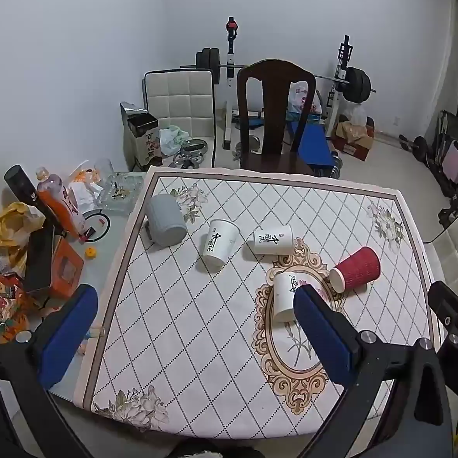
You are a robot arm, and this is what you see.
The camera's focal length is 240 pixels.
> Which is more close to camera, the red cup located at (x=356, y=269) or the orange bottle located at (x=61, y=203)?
It looks like the red cup is nearer.
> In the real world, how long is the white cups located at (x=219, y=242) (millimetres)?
102 mm.
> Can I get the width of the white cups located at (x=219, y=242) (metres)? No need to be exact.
My estimate is 0.06 m.
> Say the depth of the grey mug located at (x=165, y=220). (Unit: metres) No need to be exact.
0.54 m.
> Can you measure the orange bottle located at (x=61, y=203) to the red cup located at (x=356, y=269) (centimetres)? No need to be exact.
70 cm
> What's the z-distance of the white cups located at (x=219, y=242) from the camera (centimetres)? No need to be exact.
I'd say 51 cm.
